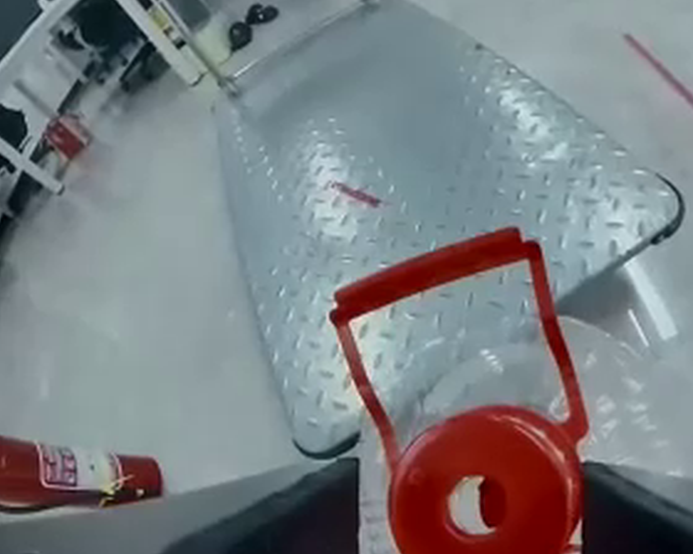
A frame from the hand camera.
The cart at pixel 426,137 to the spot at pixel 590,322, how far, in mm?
It's about 425 mm.
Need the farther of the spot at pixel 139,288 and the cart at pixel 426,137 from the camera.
Farther: the spot at pixel 139,288
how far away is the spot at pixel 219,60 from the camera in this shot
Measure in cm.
176.0 cm from the camera.
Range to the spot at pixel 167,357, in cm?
The spot at pixel 167,357 sits about 98.8 cm away.
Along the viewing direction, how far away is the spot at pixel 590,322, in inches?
Roughly 20.4 in from the viewpoint.
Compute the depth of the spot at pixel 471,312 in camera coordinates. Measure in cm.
That's 44.7 cm.
